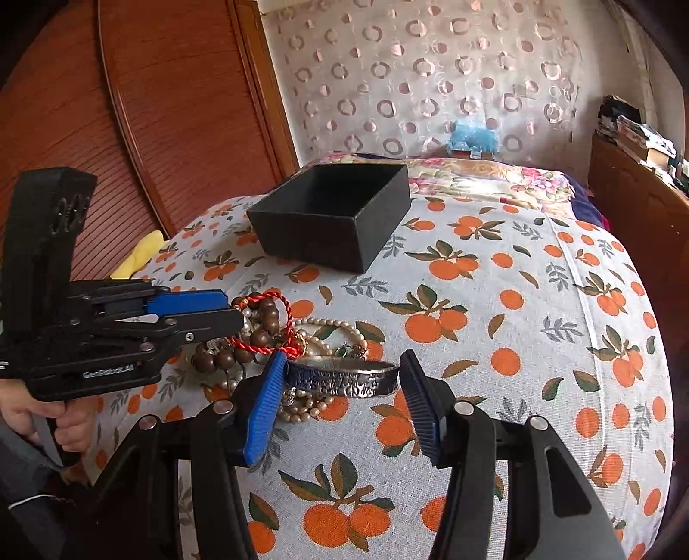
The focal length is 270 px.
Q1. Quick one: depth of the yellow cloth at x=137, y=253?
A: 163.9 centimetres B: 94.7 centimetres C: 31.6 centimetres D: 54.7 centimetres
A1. D

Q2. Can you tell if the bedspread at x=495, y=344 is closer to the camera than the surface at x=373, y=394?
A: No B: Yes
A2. A

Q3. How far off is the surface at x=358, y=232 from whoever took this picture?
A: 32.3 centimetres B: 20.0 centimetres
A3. B

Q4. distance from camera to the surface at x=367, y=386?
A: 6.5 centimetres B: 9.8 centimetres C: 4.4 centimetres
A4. B

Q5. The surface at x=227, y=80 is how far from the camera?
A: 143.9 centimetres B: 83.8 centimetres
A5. B

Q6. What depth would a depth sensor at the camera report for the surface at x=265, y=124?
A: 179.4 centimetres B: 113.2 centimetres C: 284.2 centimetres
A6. B

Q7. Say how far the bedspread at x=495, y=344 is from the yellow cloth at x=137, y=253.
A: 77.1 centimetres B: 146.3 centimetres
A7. A

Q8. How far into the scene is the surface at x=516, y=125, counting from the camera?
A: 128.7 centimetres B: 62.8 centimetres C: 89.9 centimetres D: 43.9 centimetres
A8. A

